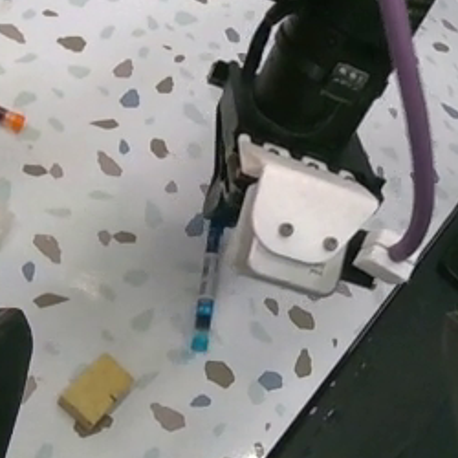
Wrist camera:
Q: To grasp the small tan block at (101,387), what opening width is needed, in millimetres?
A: 23 mm
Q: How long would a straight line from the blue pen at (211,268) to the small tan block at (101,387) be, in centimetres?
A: 10.4 cm
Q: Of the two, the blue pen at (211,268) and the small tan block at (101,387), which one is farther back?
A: The blue pen
